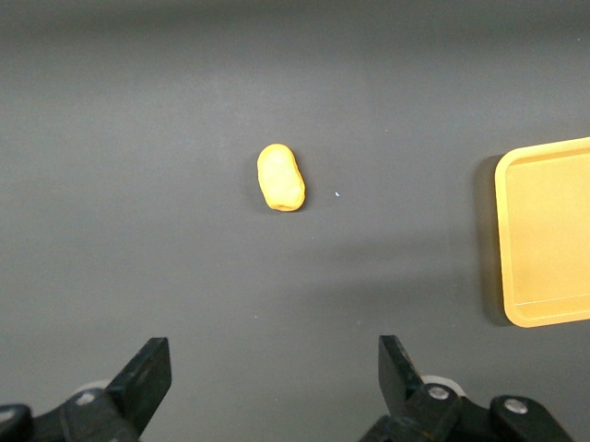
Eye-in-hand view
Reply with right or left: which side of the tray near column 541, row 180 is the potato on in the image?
left
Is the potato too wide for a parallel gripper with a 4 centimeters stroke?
Yes.
